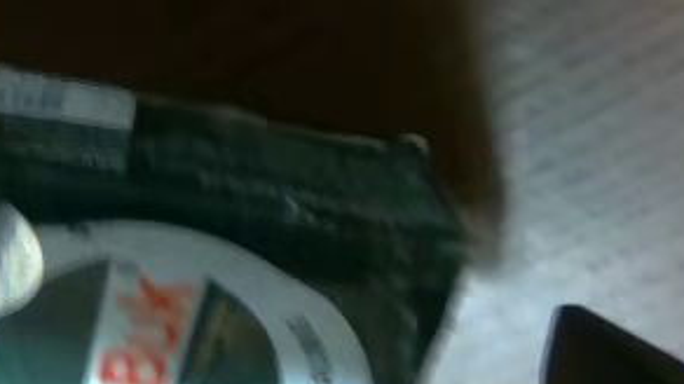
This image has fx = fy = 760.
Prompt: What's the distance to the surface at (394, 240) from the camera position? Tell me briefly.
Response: Maybe 84 mm.

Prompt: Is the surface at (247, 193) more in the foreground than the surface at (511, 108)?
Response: Yes.

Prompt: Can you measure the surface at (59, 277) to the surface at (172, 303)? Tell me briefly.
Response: Just about 12 mm.

